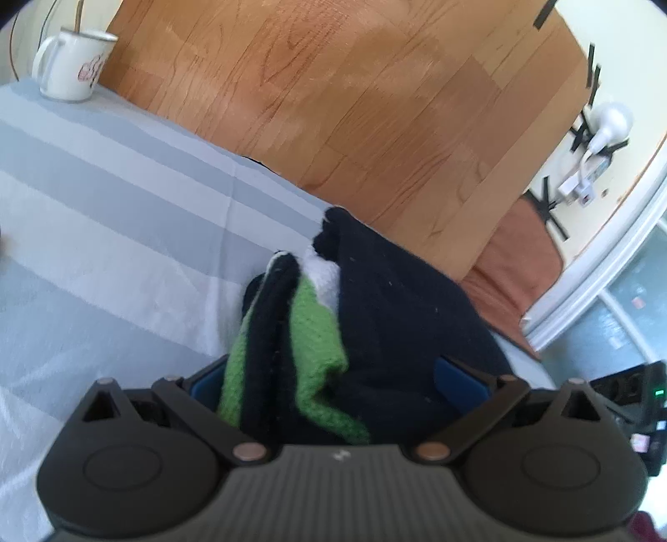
(1) I want to know how far the pale grey-and-white striped cloth at pixel column 109, row 217 is from the camera. (Unit: meters)
Solution: 0.153 meters
(2) From the camera's point of view, is the surface at column 523, row 217 or the surface at column 574, row 289 farther away?
Solution: The surface at column 574, row 289
(3) Next, the distance between the pale grey-and-white striped cloth at pixel column 109, row 217 and the surface at column 574, row 289. (Unit: meters)
Solution: 0.923 meters
(4) Estimate depth: the surface at column 527, row 163. (Unit: meters)
Solution: 0.474 meters
(5) Distance from camera: which is greater, the surface at column 296, row 236 or the surface at column 206, row 343?
Solution: The surface at column 296, row 236
(6) The surface at column 549, row 60 and the surface at column 529, row 281: how much farther off is the second one in meters?
Solution: 0.316 meters
